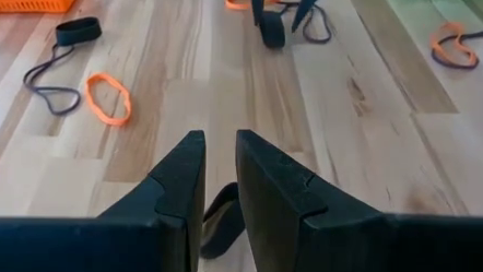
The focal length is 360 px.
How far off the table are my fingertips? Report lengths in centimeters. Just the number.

15.4

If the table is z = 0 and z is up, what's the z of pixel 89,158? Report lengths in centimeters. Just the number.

0.0

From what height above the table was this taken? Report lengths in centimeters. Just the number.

24.4

